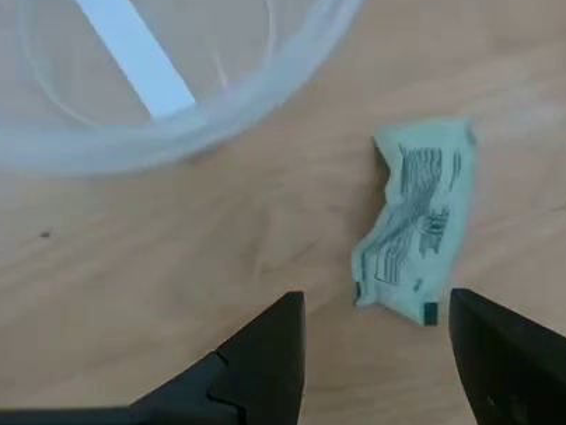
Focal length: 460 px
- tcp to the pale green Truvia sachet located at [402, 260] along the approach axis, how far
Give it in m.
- 0.017 meters.
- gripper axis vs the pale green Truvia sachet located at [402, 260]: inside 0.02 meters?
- Yes.
